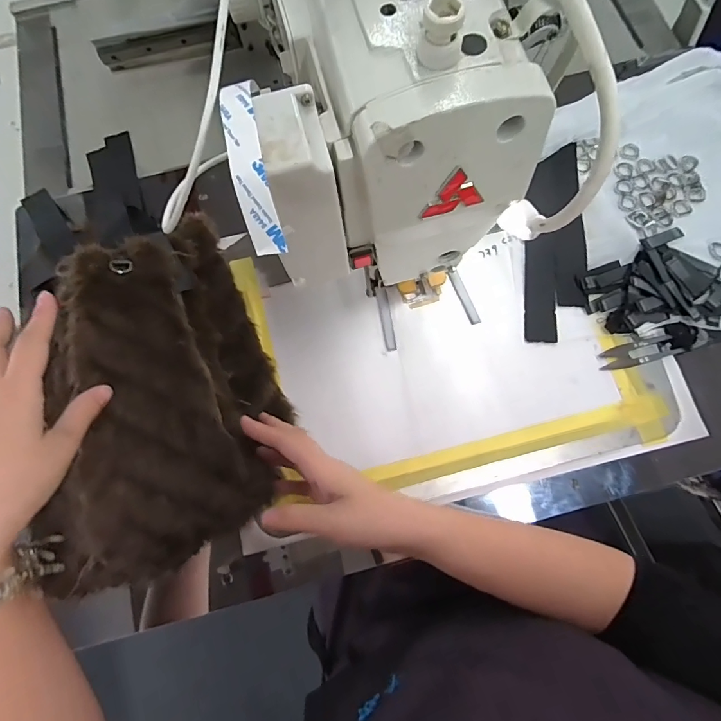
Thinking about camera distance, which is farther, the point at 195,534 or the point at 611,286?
the point at 611,286

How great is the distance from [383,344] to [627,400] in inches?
9.33

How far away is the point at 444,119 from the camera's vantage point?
18.8 cm

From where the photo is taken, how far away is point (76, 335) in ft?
1.160

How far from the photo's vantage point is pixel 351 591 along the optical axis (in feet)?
1.659

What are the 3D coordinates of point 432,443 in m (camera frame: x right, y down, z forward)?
(0.068, 0.078, 0.407)

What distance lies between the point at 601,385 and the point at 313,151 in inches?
13.92

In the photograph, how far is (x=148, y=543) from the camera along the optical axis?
1.112 feet

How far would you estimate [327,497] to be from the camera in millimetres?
310

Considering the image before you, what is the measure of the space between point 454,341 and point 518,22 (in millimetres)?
268

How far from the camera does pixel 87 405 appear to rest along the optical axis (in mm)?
300

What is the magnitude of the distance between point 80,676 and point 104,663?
0.307 metres

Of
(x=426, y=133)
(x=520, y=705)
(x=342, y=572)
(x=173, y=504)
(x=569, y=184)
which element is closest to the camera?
(x=426, y=133)

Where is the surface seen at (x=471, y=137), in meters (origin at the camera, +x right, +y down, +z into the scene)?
(0.053, -0.106, 0.201)

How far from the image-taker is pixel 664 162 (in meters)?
0.459

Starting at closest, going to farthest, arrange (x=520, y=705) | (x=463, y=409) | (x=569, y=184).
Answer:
(x=520, y=705) < (x=463, y=409) < (x=569, y=184)

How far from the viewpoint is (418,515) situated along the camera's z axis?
0.317m

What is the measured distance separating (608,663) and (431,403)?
222 mm

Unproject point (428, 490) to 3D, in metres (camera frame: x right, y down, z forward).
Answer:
(0.062, 0.118, 0.393)

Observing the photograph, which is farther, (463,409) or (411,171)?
(463,409)

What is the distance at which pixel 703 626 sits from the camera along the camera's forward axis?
0.930ft

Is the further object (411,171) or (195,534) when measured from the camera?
(195,534)
